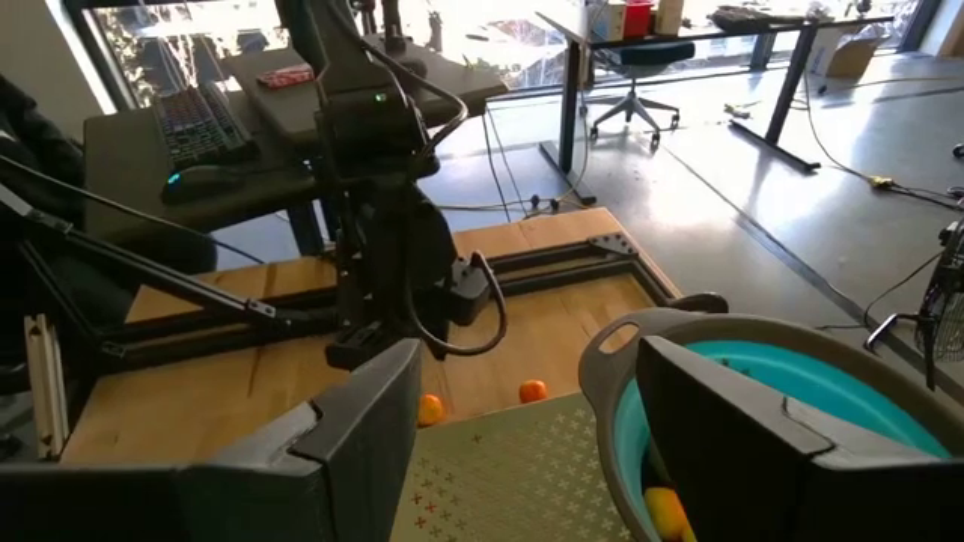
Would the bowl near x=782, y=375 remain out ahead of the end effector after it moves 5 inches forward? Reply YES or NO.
YES
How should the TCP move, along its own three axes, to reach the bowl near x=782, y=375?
right: 7.2 inches; down: 4.8 inches; forward: 7.1 inches
